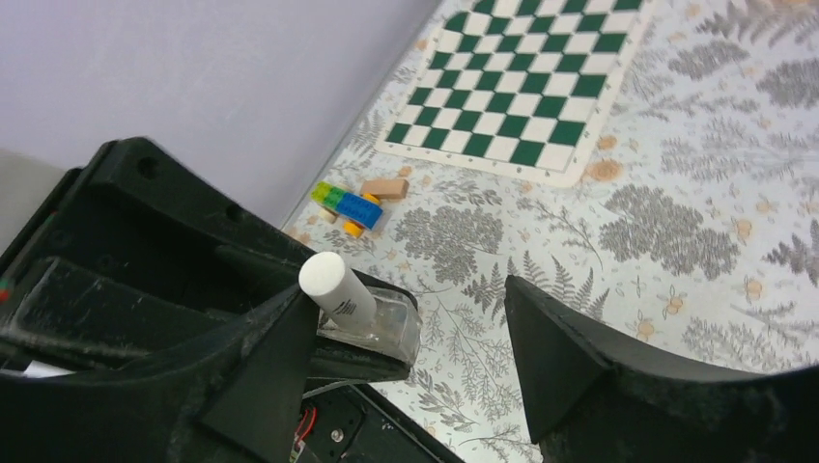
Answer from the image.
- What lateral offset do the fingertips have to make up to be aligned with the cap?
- left by 2.3cm
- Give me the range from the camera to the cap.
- 12.5cm
